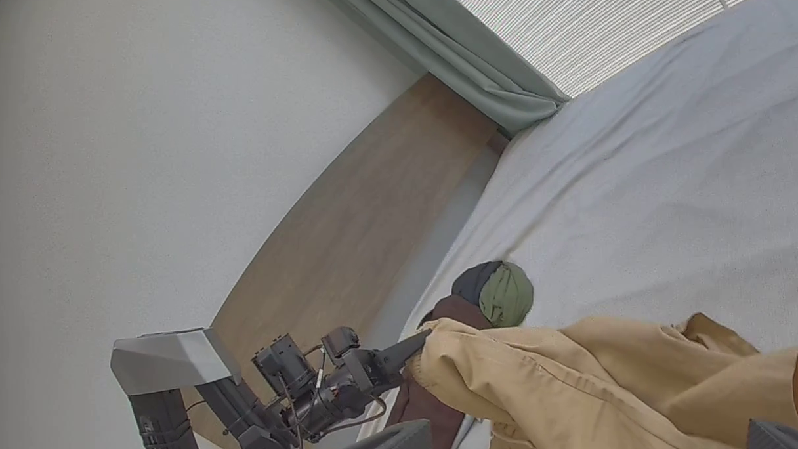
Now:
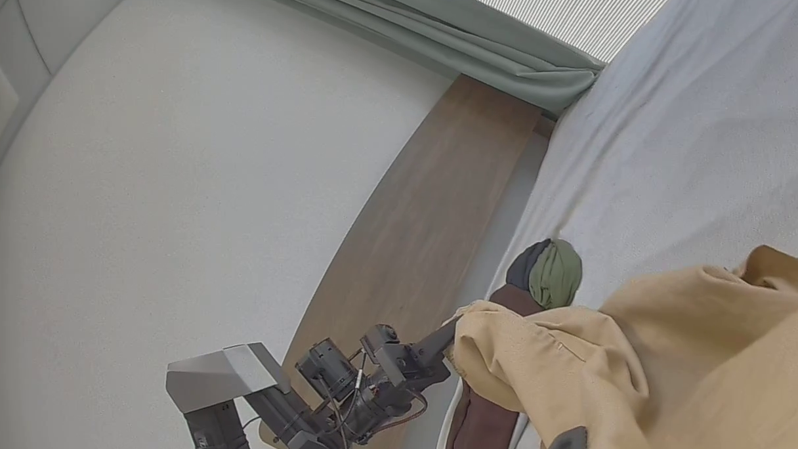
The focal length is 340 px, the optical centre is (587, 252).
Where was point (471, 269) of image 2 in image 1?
[406, 269]
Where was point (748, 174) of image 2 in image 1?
[691, 253]
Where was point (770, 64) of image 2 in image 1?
[722, 167]
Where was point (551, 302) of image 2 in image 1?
[502, 320]
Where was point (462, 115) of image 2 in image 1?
[421, 114]
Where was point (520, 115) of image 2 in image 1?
[476, 126]
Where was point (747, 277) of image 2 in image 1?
[686, 333]
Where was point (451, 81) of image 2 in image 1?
[417, 77]
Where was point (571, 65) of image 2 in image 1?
[537, 92]
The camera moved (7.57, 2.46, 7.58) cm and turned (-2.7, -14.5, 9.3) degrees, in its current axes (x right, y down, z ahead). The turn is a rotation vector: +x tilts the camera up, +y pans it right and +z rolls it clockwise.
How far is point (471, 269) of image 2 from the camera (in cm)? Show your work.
Same point in image 1: (406, 269)
Lens distortion: too large to triangulate
Depth ~ 108.7 cm
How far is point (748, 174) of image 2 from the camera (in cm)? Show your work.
Same point in image 1: (691, 253)
Lens distortion: too large to triangulate
Depth ~ 28.3 cm
